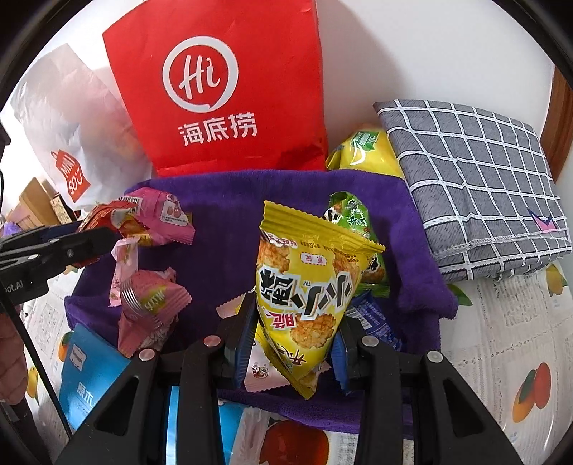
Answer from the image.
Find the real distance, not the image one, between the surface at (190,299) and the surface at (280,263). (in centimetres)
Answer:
7.2 centimetres.
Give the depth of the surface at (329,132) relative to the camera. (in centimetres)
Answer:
28.8 centimetres.
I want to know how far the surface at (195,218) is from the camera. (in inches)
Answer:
9.3 inches.
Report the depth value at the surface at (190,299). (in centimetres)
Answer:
11.5 centimetres.
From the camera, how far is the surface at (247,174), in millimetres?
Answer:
231 millimetres.
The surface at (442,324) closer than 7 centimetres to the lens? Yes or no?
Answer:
No.
